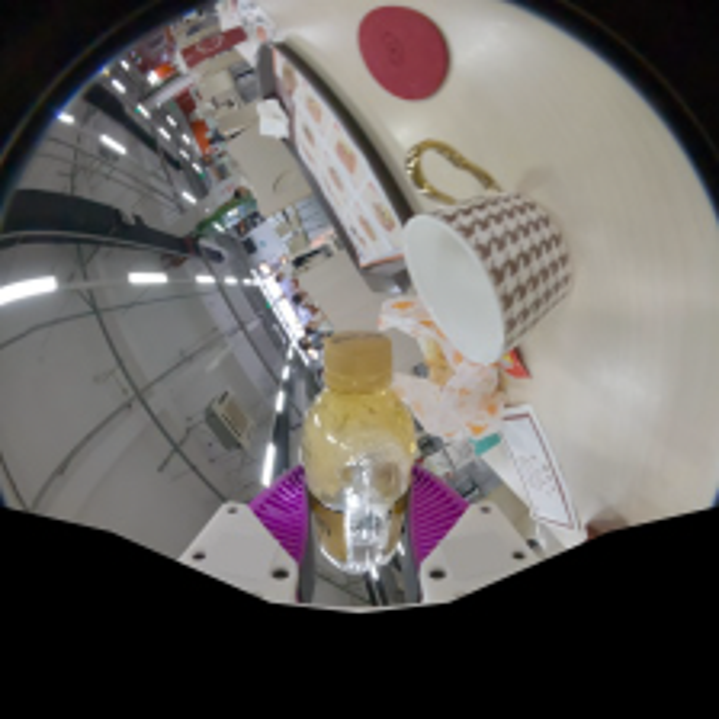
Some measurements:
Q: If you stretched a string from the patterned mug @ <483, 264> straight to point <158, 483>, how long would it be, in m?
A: 3.94 m.
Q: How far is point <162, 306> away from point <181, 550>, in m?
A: 4.14 m.
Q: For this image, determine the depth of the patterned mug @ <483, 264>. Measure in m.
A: 0.09 m.
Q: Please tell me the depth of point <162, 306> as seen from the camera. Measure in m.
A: 4.18 m.
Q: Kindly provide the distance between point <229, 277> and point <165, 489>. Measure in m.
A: 5.90 m.
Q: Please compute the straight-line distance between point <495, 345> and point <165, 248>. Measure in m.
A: 6.09 m.
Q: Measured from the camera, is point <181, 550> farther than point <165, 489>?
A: No.
